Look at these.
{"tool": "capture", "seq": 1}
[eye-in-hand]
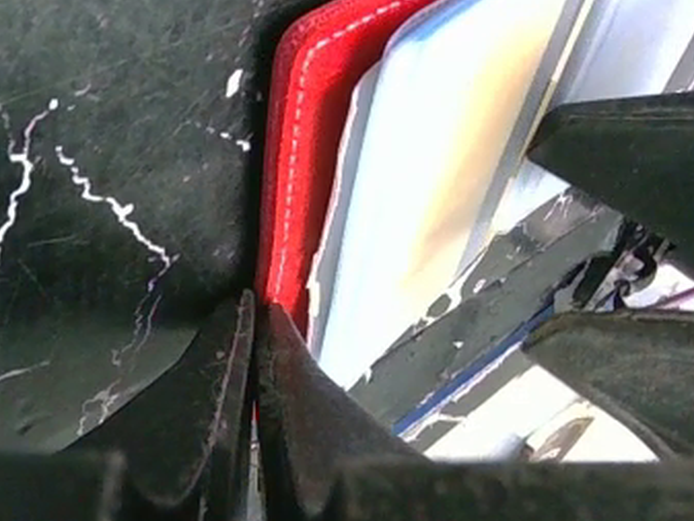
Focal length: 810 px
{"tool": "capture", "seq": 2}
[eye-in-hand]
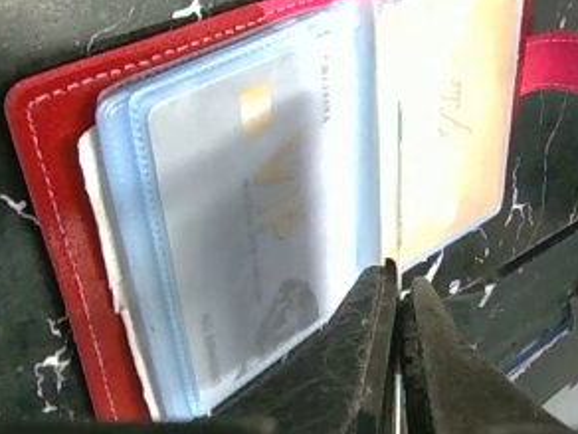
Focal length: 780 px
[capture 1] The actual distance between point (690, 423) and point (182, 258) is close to 9.9 centimeters.
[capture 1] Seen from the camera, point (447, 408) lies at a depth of 34.7 centimeters.
